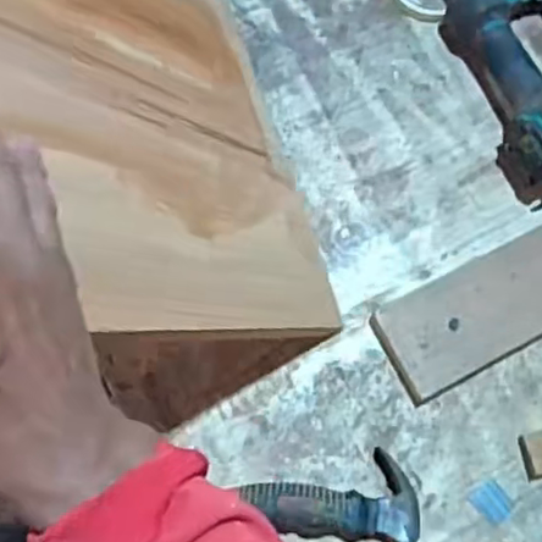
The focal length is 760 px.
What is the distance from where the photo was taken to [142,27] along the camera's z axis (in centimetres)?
54.9

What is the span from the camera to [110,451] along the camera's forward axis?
12.47 inches

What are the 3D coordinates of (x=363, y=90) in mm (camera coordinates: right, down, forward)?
(87, -171, 709)

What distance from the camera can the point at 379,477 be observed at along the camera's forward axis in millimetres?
603

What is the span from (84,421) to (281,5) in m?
0.52

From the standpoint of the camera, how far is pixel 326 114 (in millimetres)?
698

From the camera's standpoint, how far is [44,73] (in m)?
0.43

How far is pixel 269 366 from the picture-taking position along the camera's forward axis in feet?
2.08

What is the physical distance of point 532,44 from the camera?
75.6 centimetres

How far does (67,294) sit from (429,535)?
15.17 inches

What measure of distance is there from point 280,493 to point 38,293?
1.060 ft

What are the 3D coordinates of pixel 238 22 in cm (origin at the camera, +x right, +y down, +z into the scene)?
(-3.1, -23.8, 71.7)

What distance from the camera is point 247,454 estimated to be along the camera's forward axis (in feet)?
1.99

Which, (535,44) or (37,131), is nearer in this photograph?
(37,131)

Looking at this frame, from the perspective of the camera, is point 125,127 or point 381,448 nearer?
point 125,127

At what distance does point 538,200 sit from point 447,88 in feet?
0.45

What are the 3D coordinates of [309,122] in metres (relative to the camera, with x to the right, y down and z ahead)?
(0.036, -0.137, 0.693)

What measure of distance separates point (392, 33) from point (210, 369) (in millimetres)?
367

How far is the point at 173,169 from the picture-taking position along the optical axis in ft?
1.67

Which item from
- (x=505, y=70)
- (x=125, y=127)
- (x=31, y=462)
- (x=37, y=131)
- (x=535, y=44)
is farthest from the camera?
(x=535, y=44)

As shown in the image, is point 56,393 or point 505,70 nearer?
point 56,393

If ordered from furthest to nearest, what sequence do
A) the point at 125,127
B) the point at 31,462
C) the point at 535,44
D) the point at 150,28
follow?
the point at 535,44 → the point at 150,28 → the point at 125,127 → the point at 31,462

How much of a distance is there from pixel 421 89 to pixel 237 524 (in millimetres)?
500
